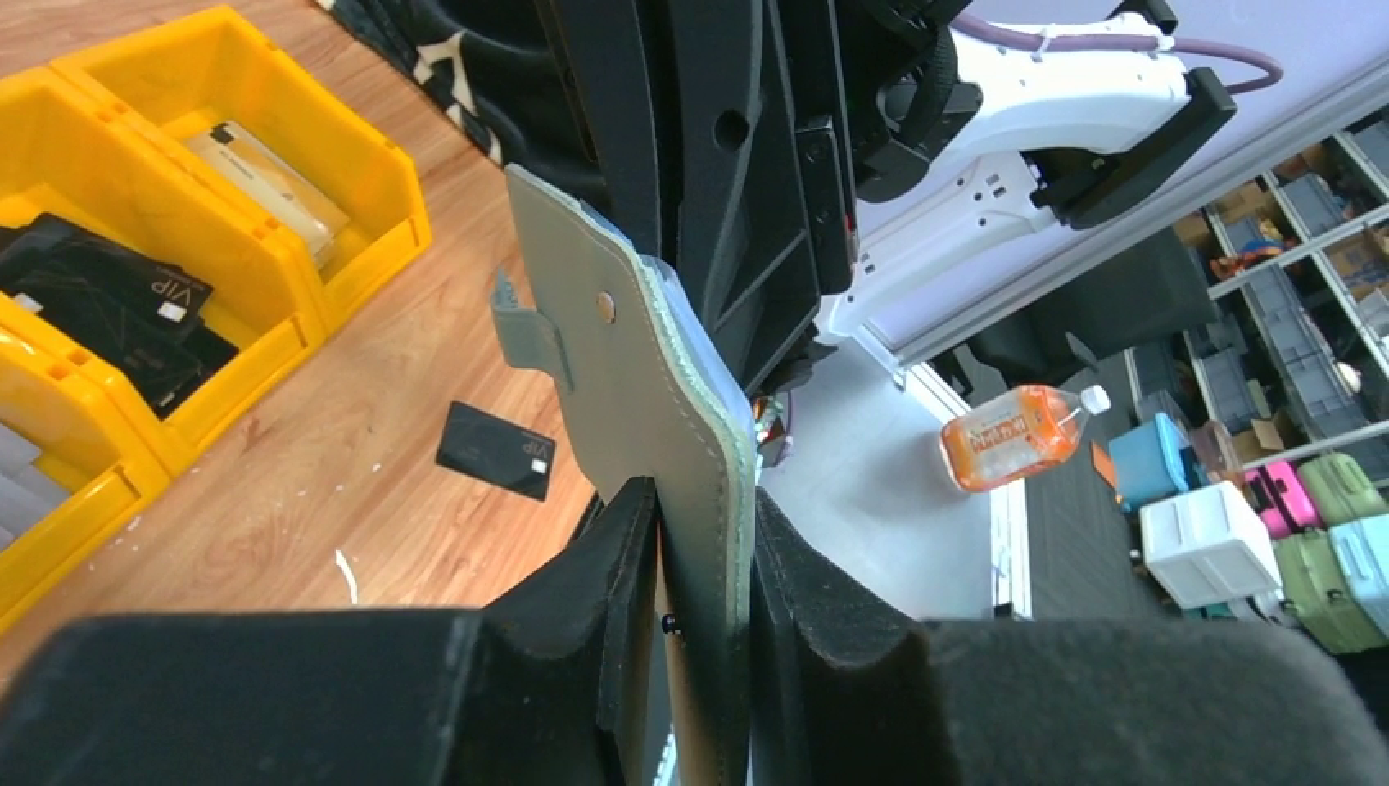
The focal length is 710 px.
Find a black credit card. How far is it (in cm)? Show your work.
Location: (493, 451)
Opposite edges: (444, 432), (550, 471)
Apparent span = √((550 - 444)² + (471 - 432)²) = 113 px
True span ≈ 8.2 cm
Depth = focal length · true span / apparent span = 710 · 8.2 / 113 = 51.5 cm
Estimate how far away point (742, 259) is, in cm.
18.7
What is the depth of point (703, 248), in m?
0.164
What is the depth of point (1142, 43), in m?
0.382
